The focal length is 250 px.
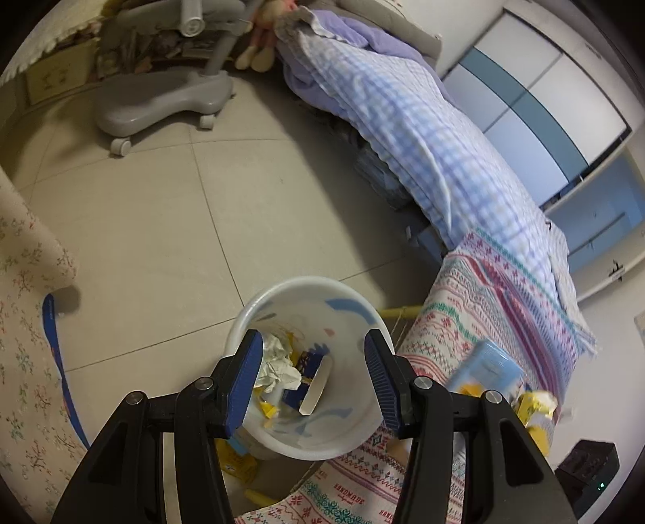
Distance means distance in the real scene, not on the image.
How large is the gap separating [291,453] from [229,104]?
113.1 centimetres

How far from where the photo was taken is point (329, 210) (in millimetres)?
775

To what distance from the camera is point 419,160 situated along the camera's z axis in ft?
1.837

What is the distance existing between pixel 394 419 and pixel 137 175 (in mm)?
760

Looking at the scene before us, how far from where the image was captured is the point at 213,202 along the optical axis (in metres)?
0.595

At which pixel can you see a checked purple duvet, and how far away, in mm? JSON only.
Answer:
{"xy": [403, 121], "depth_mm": 574}

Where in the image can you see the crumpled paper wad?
[278,365]

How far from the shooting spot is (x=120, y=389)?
30.4 centimetres

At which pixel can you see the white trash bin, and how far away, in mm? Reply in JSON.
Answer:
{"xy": [363, 427], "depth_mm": 214}

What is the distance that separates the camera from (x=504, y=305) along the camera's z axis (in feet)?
1.329

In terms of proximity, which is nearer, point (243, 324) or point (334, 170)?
point (243, 324)

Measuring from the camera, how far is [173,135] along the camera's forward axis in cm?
63.6

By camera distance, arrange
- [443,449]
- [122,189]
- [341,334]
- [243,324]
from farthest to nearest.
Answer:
[122,189] > [341,334] > [243,324] > [443,449]

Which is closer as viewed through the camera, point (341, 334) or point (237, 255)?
point (341, 334)

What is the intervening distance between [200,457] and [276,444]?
0.514ft

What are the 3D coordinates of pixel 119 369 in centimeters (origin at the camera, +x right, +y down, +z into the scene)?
(-38.9, 20.3, 32.1)

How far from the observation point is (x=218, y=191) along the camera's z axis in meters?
0.619

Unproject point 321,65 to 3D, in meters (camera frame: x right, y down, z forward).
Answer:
(0.002, -0.728, 0.704)

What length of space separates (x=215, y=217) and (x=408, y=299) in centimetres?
62.1

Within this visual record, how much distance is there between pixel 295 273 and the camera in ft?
2.011
